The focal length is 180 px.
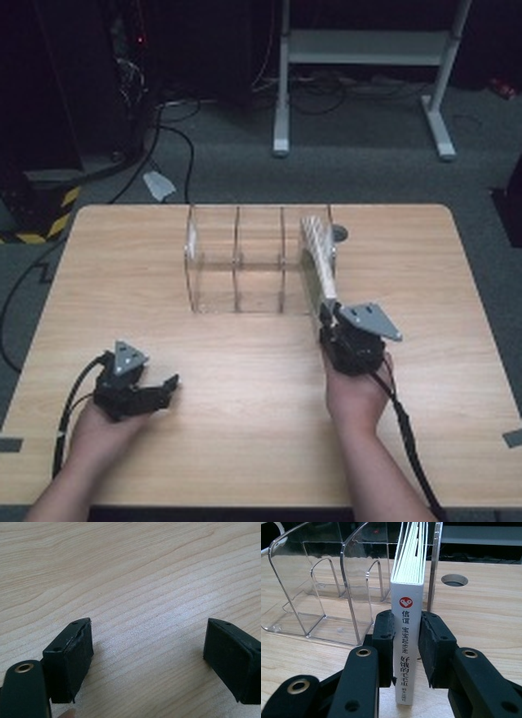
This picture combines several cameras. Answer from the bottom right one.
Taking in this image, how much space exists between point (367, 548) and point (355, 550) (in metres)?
0.035

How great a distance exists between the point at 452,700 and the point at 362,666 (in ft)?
0.131

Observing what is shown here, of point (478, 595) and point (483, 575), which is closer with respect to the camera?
point (478, 595)

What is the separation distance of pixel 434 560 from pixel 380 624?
3.62 inches

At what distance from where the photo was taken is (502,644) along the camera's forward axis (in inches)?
8.58

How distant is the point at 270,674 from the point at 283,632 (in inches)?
2.81

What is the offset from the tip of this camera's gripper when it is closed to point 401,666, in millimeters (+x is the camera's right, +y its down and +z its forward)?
(-3, 25, 10)

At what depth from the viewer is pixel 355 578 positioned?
0.182 metres

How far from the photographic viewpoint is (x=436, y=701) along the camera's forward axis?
6.77 inches

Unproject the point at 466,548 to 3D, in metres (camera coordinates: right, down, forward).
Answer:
(0.718, -0.687, 1.694)

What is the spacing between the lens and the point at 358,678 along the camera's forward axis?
0.058 meters

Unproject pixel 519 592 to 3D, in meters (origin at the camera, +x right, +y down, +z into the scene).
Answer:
(0.217, -0.048, 0.298)

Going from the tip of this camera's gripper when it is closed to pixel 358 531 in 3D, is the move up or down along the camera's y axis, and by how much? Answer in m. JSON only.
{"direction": "up", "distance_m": 0.094}

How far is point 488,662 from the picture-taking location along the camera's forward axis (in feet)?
0.217

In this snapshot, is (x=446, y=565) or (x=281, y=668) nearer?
(x=281, y=668)

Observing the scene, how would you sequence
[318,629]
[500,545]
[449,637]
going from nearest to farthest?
[449,637] → [318,629] → [500,545]

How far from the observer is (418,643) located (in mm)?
102

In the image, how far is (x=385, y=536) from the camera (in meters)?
0.262

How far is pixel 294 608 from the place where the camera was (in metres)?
0.210

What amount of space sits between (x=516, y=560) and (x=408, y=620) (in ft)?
6.454

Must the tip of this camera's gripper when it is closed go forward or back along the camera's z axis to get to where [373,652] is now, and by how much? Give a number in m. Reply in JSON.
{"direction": "back", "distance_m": 0.041}

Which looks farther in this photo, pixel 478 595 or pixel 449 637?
pixel 478 595

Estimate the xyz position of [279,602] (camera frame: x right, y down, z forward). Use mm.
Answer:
(-179, -28, 282)

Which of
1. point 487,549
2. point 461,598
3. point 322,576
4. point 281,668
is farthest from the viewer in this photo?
point 487,549

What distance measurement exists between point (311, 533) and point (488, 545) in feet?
5.866

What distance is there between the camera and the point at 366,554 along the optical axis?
207mm

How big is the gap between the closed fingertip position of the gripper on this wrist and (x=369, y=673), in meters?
0.056
